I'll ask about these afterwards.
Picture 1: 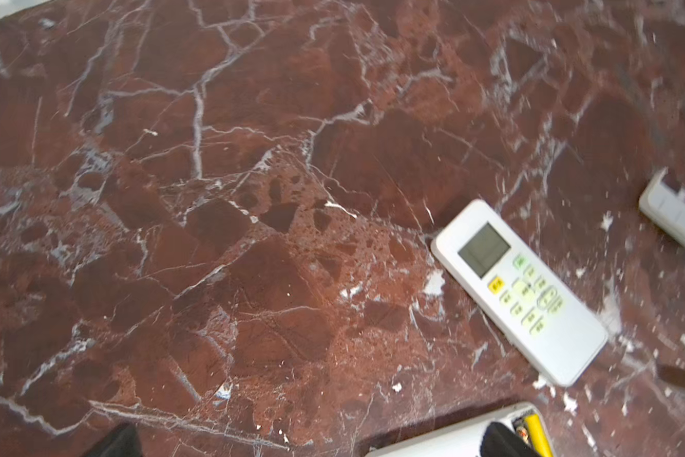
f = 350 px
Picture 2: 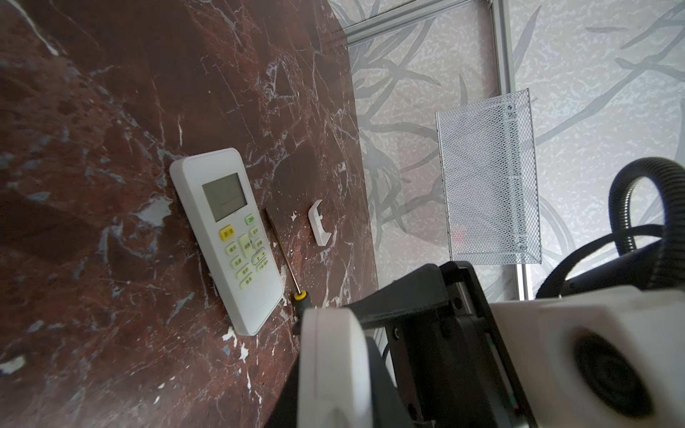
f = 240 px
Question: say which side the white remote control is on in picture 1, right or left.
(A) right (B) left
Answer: A

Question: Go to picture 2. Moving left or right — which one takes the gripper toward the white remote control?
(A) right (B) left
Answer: B

